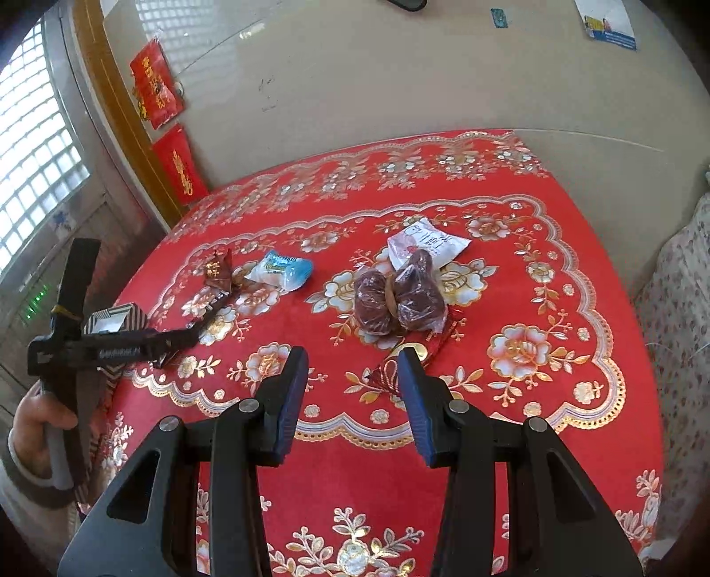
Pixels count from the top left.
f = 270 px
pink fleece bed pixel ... no pink fleece bed visible
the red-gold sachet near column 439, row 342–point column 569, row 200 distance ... 264 millimetres
